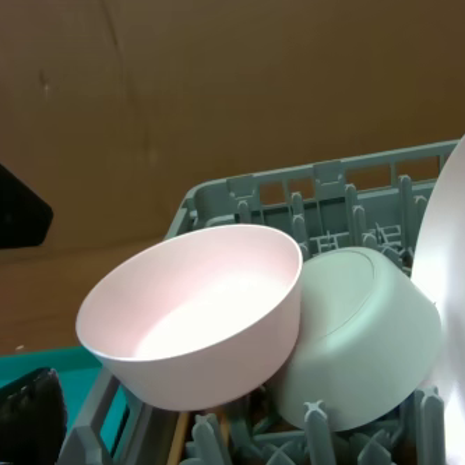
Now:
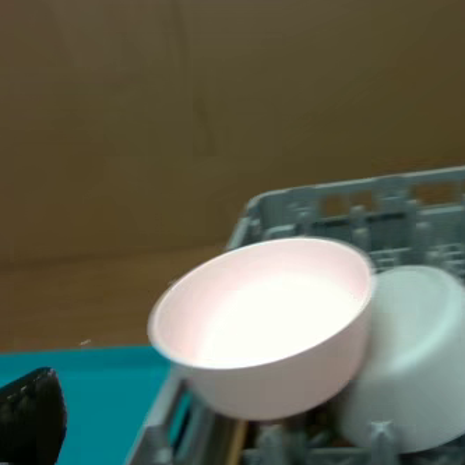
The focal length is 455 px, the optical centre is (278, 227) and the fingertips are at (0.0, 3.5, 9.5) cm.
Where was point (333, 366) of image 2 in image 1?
[265, 349]
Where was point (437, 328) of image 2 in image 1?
[368, 306]
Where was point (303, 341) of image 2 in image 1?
[235, 327]
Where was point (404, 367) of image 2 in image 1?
[336, 347]
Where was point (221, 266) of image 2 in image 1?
[154, 256]
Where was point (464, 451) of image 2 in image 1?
[400, 424]
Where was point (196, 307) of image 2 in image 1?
[128, 300]
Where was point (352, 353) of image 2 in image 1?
[284, 336]
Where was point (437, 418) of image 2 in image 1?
[371, 394]
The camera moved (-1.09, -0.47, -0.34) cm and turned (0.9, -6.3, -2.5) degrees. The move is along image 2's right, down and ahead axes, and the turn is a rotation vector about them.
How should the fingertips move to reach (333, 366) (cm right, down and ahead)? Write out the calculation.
In image 1: (265, 349)
Lens distortion: small
Without the rotation = (265, 349) rotated by (-0.9, 6.3, 2.5) degrees = (310, 357)
Disparity in x = 310 - 333 = -23 px
Pixels from centre = 310 - 278 = 32 px
Depth = (focal length * move right - pixels from centre * move ahead) / disparity = (455 * (-1.09) - 32 * (-0.34)) / (-23) = (-495.95 - (-10.88)) / (-23) = -485.07 / (-23) = 21.1 cm
Right of the camera = (x - centre x) * depth / focal length = (333 - 278) * 21.1 / 455 = 2.6 cm
Down from the camera = (y - centre y) * depth / focal length = (366 - 227) * 21.1 / 455 = 6.4 cm
From the fingertips = (right, down, depth) - fingertips = (2.6, 6.4, 21.1) - (0.0, 3.5, 9.5) = (2.6, 2.9, 11.6) cm
Between the fingers? no
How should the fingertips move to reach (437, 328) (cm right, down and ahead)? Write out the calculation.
In image 1: (368, 306)
Lens distortion: small
Without the rotation = (368, 306) rotated by (-0.9, 6.3, 2.5) degrees = (418, 321)
Disparity in x = 418 - 437 = -19 px
Pixels from centre = 418 - 278 = 140 px
Depth = (focal length * move right - pixels from centre * move ahead) / disparity = (455 * (-1.09) - 140 * (-0.34)) / (-19) = (-495.95 - (-47.6)) / (-19) = -448.35 / (-19) = 23.6 cm
Right of the camera = (x - centre x) * depth / focal length = (437 - 278) * 23.6 / 455 = 8.2 cm
Down from the camera = (y - centre y) * depth / focal length = (328 - 227) * 23.6 / 455 = 5.2 cm
From the fingertips = (right, down, depth) - fingertips = (8.2, 5.2, 23.6) - (0.0, 3.5, 9.5) = (8.2, 1.7, 14.1) cm
Between the fingers? no
